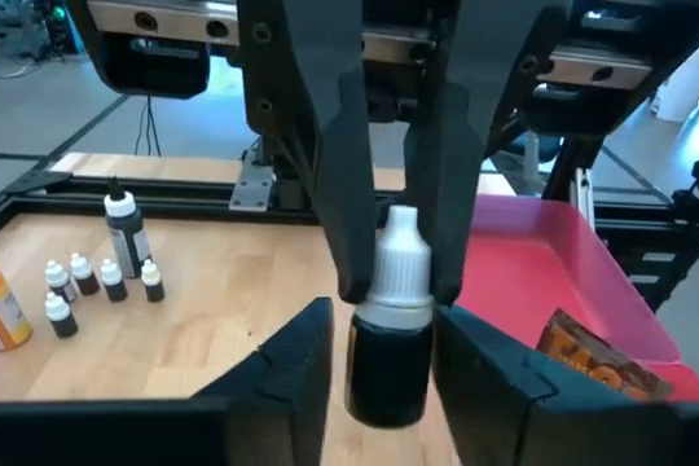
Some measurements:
Say someone nudges the white cap @ (56, 306) straight toward the middle of the picture. Would it slide left or right? -> right
Is the white cap @ (56, 306) inside a full-height crop that spans from the image's left edge to the gripper? -> yes
